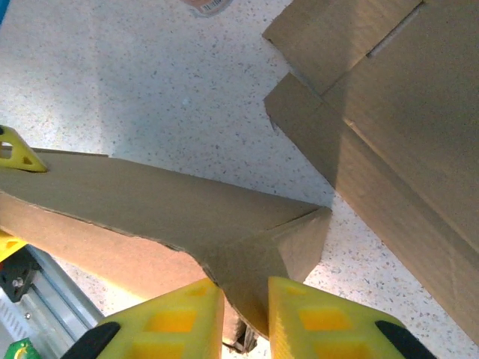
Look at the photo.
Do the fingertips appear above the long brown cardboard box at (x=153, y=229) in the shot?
No.
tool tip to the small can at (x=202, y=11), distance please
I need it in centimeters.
33.1 cm, roughly.
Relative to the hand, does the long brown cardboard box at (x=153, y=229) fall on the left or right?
The answer is left.
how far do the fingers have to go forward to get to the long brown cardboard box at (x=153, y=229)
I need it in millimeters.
Around 21 mm forward.
